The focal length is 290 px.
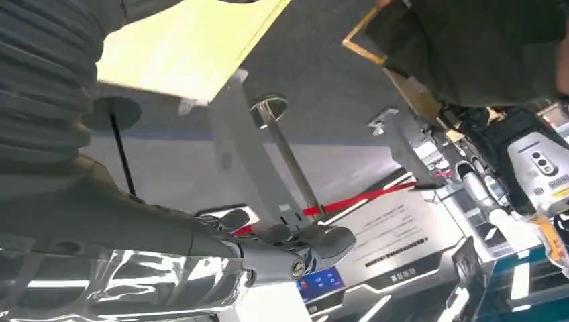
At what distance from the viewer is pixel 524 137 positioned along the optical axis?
57.33 inches

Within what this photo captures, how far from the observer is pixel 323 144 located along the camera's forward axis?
3.421m

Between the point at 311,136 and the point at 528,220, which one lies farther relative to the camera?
the point at 311,136

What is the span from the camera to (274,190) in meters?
1.396

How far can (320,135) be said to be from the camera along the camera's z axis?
10.407ft

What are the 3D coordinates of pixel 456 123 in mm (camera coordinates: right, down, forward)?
(1054, -243, 1771)

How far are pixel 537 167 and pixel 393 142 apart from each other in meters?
1.996

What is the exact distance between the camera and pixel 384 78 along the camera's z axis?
8.779 feet

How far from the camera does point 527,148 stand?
4.708ft

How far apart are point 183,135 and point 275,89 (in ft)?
2.385

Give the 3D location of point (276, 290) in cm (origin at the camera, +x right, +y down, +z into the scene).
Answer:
(-10.7, 153.4, 347.5)

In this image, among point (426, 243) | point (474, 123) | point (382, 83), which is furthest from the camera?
point (426, 243)

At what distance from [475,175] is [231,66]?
1.547 metres

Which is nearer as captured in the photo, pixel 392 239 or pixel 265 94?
pixel 265 94

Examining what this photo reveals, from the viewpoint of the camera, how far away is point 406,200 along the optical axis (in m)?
6.828

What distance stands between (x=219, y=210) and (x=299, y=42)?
2551 mm

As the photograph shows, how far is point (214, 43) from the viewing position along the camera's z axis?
0.506m

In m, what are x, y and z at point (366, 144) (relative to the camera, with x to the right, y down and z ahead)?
(1.169, -0.268, 4.156)

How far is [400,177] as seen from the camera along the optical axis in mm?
7028

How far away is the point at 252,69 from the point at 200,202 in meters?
1.886

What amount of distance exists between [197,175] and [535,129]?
2.378 m

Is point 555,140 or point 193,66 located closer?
point 193,66

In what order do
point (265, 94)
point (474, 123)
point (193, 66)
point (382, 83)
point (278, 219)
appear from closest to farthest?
point (193, 66), point (278, 219), point (474, 123), point (265, 94), point (382, 83)
